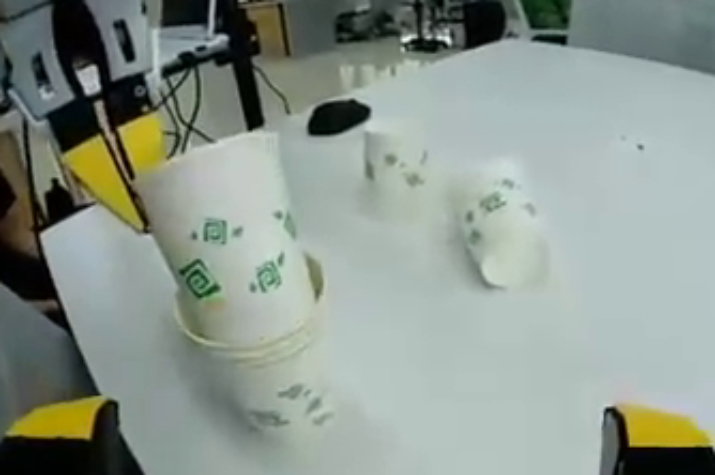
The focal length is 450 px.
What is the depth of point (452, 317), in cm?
30.1
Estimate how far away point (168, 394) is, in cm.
26.0
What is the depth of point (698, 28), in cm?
78.9
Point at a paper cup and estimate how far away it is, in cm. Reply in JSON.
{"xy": [223, 232], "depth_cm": 16.9}
